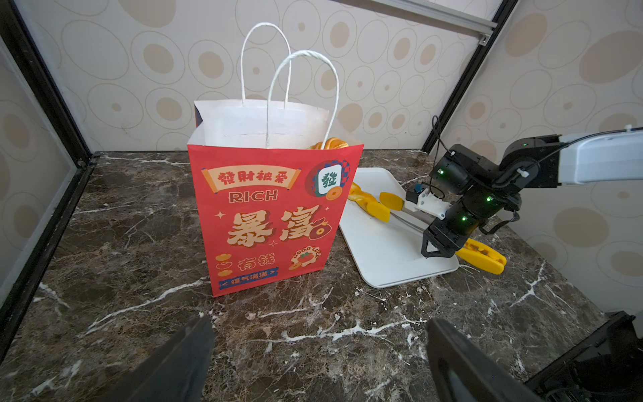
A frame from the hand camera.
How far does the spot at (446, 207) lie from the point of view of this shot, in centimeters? 46.3
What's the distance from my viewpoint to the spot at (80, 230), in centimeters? 41.6
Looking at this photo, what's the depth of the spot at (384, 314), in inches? 16.8
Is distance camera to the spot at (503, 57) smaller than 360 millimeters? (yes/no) No.
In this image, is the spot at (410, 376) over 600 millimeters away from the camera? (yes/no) No.
